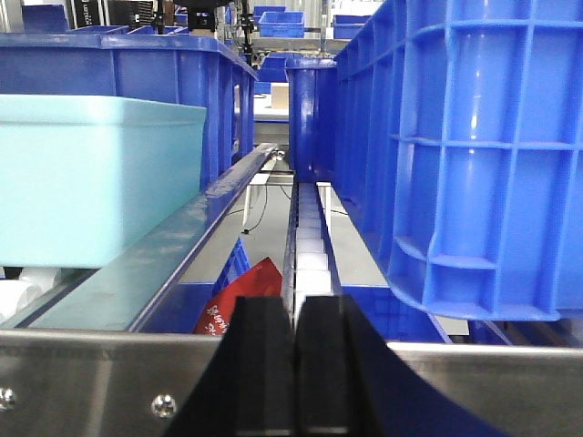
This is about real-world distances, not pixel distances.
The vector from the point at (247, 379) to the point at (400, 349) has a length of 110 mm.
The camera sees the point at (76, 358) at a depth of 176 mm.
The distance from the camera to the point at (301, 411) is 73 mm.
The distance between the lens and the point at (516, 319) is 216 mm.
Seen from the camera, the point at (369, 174) lies at a depth of 341 mm.
